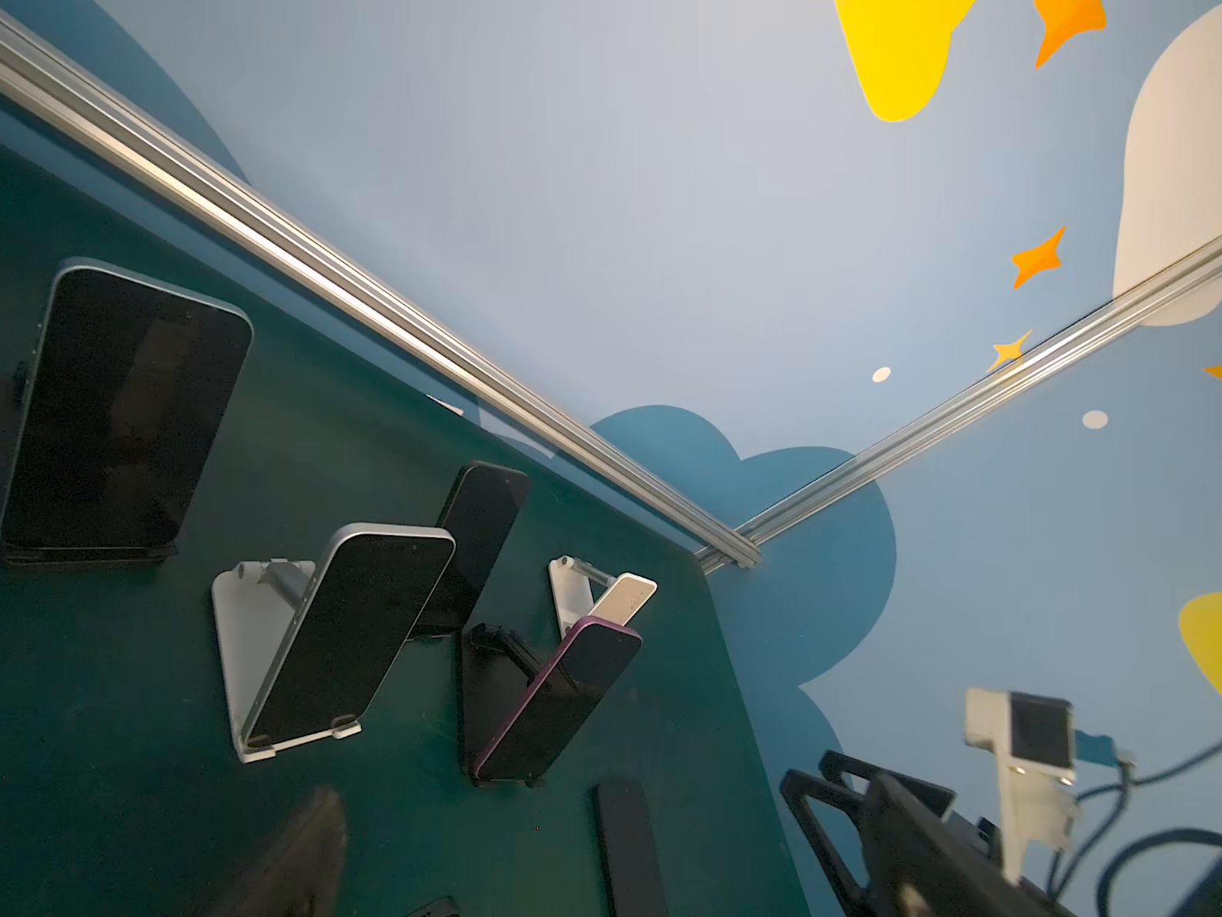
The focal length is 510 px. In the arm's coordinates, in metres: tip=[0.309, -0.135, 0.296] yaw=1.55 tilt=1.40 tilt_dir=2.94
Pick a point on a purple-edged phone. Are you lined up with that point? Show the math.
Purple-edged phone: pixel (595, 654)
Going straight down, the gripper lands: below the picture
Gap right in the picture: about 0.155 m
Gap up in the picture: about 0.176 m
Picture right, in the arm's axes = (cos(yaw), sin(yaw)) = (cos(1.55), sin(1.55)) = (0.021, 1.000)
Picture up, in the arm's axes = (-sin(yaw), cos(yaw)) = (-1.000, 0.021)
Move = gap right * picture right + gap up * picture up = 0.155 * (0.021, 1.000) + 0.176 * (-1.000, 0.021) = (-0.173, 0.159) m
Goal = tip + move = (0.309, -0.135) + (-0.173, 0.159) = (0.136, 0.024) m
Length of the move = sqrt((-0.173)^2 + 0.159^2) = 0.235 m
Lined up (within 0.02 m)? 0.235 >= 0.02, so no
